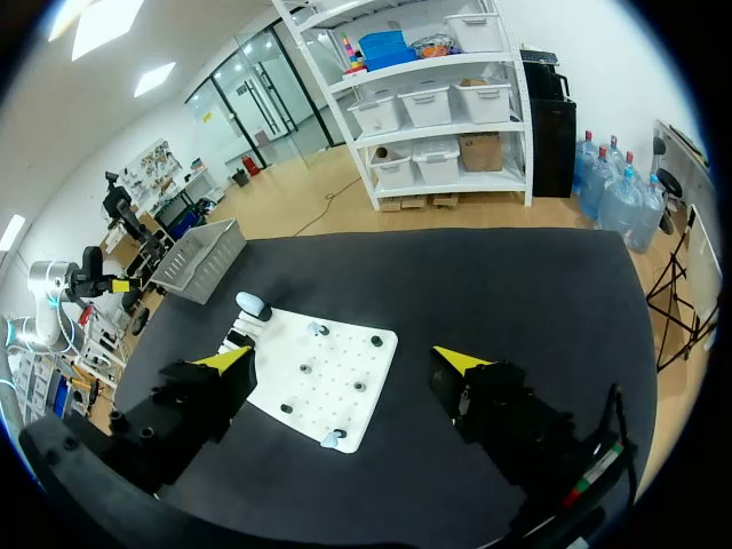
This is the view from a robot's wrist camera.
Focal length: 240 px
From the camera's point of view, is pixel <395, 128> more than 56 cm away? Yes.
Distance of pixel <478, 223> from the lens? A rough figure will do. 136 cm.
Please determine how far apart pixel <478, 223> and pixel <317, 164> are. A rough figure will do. 248 cm.
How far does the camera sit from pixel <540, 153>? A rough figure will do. 104 cm.
